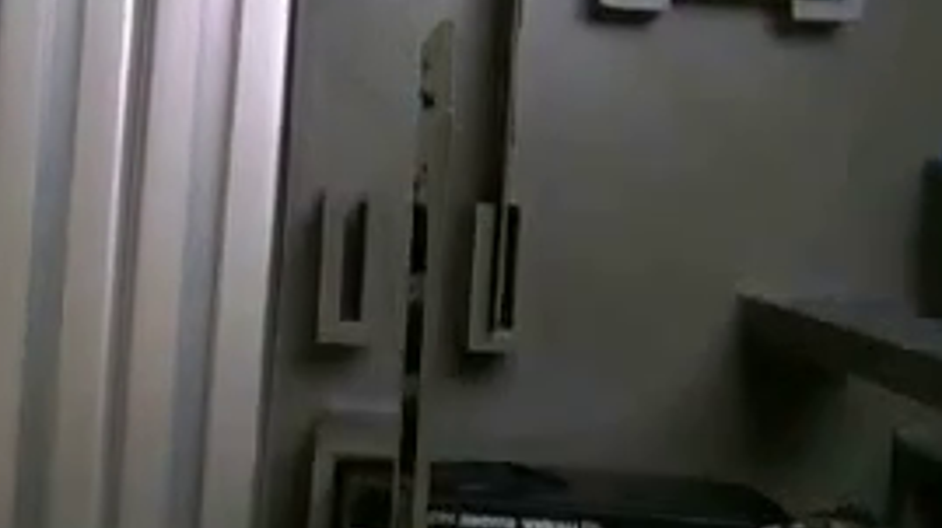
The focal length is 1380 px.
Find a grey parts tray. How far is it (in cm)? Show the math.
Location: (702, 148)
Edges: (291, 115), (927, 158)
Apparent size = √((927 − 291)² + (158 − 115)²) = 637 px
Real size ≈ 16.2 cm
Distance from the camera = focal length × real size ÷ apparent size = 1380 × 16.2 ÷ 637 = 35.1 cm
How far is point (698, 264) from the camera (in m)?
0.349
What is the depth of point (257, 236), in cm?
35.7
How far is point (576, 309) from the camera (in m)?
0.349
